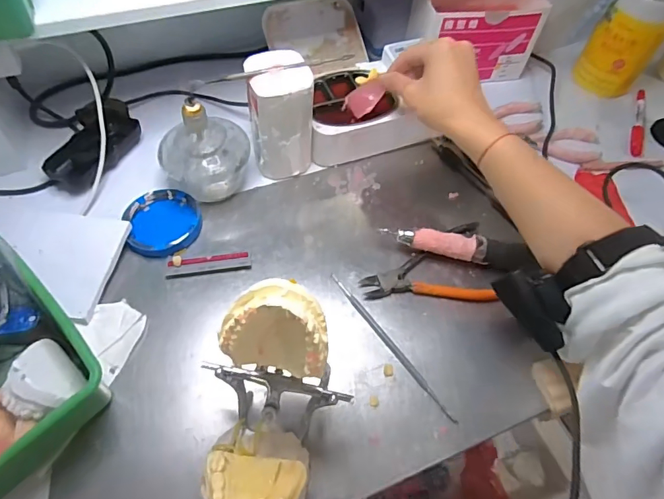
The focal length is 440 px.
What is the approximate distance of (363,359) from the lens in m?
0.41

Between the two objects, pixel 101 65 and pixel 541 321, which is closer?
pixel 541 321

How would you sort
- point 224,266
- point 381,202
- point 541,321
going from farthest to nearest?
point 381,202, point 224,266, point 541,321

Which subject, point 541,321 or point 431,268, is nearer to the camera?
point 541,321

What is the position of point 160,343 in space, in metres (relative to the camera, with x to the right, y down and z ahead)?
(-0.155, 0.085, 0.401)

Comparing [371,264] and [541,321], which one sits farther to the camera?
[371,264]

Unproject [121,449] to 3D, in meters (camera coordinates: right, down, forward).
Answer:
(-0.169, 0.160, 0.356)

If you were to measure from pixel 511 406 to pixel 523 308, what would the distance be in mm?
92

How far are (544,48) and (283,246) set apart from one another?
0.51m

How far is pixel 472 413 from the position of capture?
1.257 feet

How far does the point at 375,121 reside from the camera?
1.636ft

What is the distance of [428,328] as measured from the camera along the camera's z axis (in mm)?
420

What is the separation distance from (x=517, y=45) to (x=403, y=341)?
0.43 meters

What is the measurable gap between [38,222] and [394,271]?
1.209 feet

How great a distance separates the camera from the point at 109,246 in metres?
0.44

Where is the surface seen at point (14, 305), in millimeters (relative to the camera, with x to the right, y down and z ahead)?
(-262, 46, 365)

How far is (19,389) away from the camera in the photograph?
32.2 cm

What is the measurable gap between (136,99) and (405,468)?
1.732 ft

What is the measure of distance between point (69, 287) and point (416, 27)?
0.52 m

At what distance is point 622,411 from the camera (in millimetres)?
315

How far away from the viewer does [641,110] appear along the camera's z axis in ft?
1.96

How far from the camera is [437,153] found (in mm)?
546

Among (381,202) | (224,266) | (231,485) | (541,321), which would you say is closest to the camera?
(231,485)
